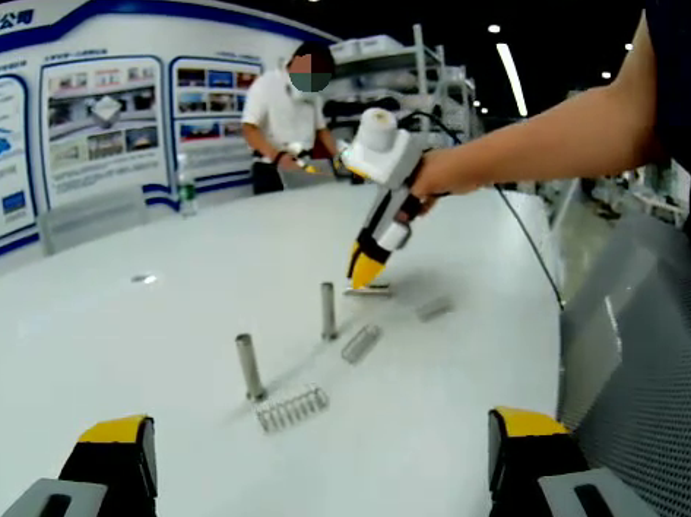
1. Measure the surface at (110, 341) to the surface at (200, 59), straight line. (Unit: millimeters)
2479 mm.
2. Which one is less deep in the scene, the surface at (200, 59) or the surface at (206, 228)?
The surface at (206, 228).
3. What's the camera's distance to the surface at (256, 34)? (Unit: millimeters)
2210 mm.
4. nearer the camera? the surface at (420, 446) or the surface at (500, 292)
The surface at (420, 446).
